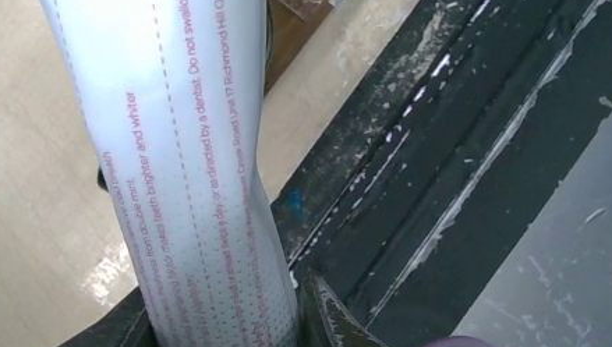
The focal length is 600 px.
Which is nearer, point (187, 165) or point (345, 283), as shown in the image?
point (187, 165)

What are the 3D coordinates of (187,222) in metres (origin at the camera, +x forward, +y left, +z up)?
(0.092, 0.018, -0.008)

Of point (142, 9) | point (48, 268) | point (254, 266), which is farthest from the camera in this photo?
point (48, 268)

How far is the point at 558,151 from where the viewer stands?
1.319 feet

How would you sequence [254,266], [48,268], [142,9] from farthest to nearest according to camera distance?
[48,268] → [254,266] → [142,9]

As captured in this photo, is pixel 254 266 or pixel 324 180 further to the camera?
pixel 324 180

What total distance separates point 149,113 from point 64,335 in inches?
13.05

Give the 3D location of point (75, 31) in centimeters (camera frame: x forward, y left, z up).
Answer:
(8.1, 3.2, 1.9)

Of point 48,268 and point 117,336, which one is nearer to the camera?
point 117,336

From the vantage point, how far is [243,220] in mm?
95

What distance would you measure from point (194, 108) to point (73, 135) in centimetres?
31.4

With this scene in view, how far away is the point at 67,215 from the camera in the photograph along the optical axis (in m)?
0.368

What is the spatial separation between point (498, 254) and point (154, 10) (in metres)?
0.358

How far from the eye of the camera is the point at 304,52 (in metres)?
0.389

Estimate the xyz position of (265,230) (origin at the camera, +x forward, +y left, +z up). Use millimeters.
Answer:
(101, 7, -10)

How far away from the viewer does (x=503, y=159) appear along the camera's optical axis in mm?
398

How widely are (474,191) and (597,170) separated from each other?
0.276 feet

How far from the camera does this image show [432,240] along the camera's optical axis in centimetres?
39.2

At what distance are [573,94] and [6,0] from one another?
367mm

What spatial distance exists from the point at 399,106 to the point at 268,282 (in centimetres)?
30.5

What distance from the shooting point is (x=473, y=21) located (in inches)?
15.78

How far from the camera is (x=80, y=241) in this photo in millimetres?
369

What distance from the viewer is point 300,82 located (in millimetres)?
388
